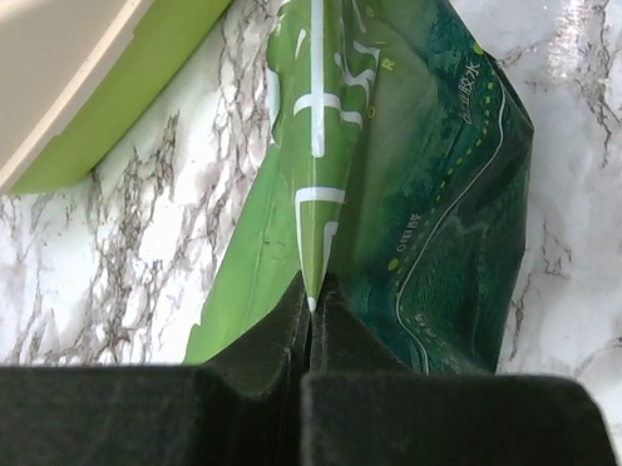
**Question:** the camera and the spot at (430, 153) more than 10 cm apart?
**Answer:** Yep.

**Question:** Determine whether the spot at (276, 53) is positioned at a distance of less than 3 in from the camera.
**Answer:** Nope.

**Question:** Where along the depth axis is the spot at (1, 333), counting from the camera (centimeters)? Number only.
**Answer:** 52.0

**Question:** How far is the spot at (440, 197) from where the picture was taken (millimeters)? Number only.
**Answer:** 170

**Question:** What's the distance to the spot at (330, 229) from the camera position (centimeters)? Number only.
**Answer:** 11.5

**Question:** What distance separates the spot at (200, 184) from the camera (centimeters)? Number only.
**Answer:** 39.1

